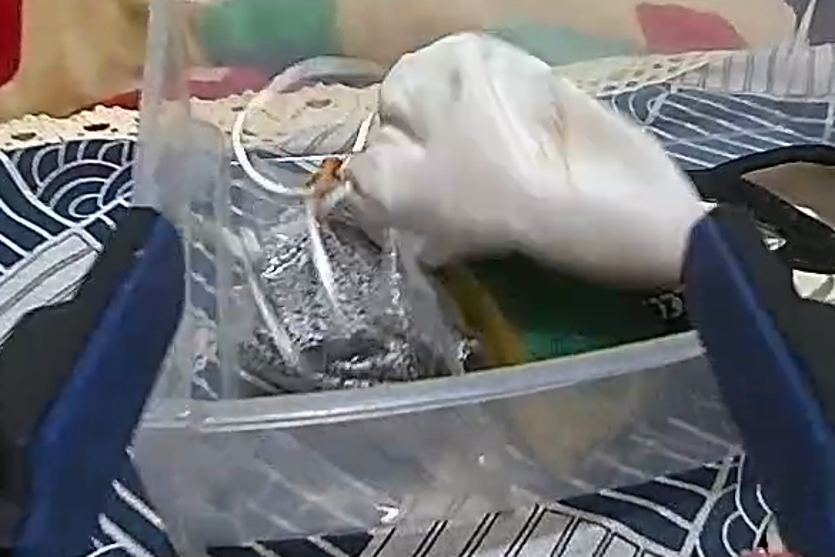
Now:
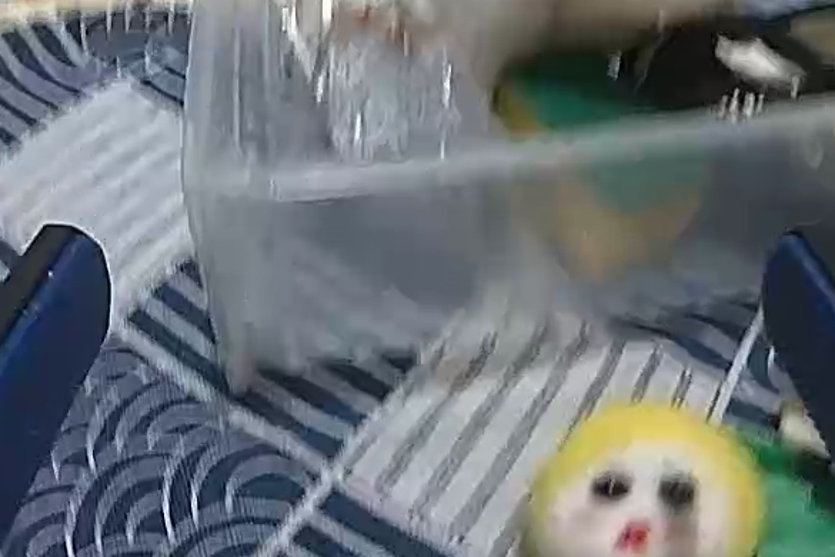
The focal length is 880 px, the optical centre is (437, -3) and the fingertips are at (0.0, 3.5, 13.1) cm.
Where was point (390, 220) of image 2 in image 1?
[338, 431]
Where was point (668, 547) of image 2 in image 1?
out of view
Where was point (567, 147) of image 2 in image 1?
[514, 375]
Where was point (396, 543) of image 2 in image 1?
out of view
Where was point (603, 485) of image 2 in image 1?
out of view
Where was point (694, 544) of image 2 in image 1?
out of view
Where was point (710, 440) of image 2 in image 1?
out of view
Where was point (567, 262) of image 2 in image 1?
[523, 446]
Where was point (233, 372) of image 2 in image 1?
[184, 551]
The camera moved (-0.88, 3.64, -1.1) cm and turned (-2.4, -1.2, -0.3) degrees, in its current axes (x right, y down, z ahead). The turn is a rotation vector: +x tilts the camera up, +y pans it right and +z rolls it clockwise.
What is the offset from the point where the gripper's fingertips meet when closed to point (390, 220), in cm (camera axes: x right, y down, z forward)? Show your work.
Match in image 1: (338, 431)
Lens distortion: too large to triangulate
Depth ≈ 17.2 cm
Right of the camera ≈ -1.0 cm
Down from the camera ≈ 4.5 cm
Offset = (right, down, depth) - fingertips = (-1.0, 4.5, 17.2) - (0.0, 3.5, 13.1) = (-1.0, 1.0, 4.1) cm
Between the fingers? no
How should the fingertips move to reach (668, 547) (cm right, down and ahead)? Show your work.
Match in image 1: out of view, so can't triangulate
Depth ≈ 13.9 cm
Right of the camera ≈ 4.4 cm
Down from the camera ≈ 10.4 cm
Offset = (right, down, depth) - fingertips = (4.4, 10.4, 13.9) - (0.0, 3.5, 13.1) = (4.4, 6.9, 0.8) cm
Between the fingers? no
